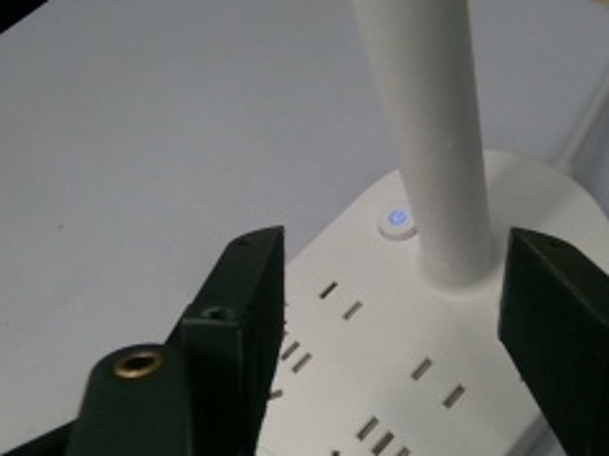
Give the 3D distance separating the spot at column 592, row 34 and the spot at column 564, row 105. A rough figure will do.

5 cm

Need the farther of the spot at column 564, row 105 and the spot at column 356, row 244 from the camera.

The spot at column 564, row 105, I'd say.

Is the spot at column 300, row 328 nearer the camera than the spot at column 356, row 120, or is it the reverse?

Should be the spot at column 300, row 328.

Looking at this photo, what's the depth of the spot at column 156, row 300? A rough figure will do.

Approximately 26 cm.

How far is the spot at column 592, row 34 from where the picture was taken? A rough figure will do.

The camera is 26 cm from the spot at column 592, row 34.

